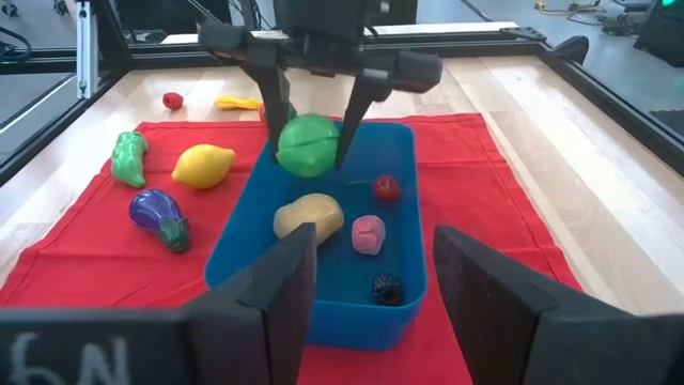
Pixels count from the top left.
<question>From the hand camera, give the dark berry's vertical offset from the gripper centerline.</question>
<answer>Shift 0.09 metres down to line up.</answer>
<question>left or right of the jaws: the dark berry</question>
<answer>Pretty sure it's right.</answer>
